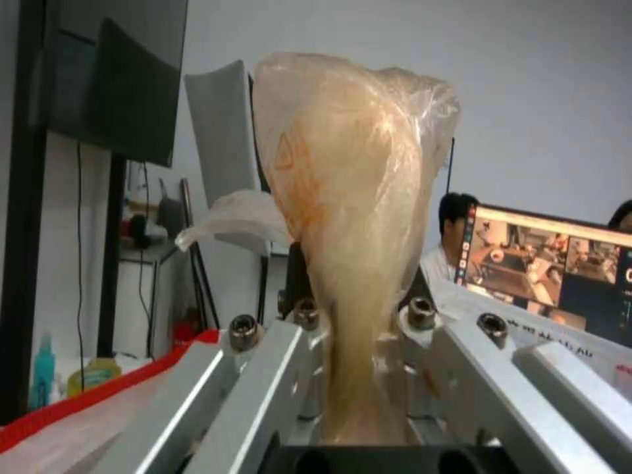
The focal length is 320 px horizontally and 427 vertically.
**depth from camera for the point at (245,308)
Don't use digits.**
Two hundred seventy-eight centimetres.

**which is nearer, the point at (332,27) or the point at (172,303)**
The point at (172,303).

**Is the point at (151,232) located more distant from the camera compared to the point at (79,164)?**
Yes.

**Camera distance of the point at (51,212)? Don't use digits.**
Ninety centimetres.

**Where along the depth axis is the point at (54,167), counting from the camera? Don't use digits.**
Ninety centimetres.

